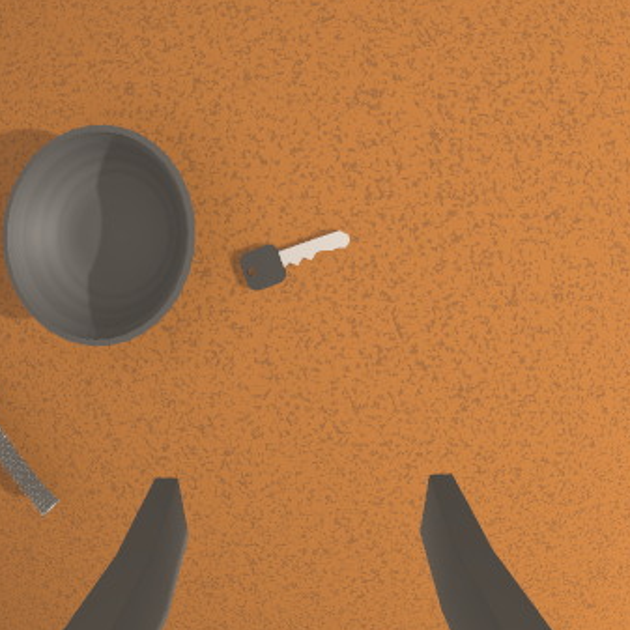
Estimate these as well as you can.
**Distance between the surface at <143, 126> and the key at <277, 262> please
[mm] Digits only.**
94

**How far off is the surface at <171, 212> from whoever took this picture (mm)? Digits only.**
215

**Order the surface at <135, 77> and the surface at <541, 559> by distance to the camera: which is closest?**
surface at <135, 77>

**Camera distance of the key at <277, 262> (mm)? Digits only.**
223

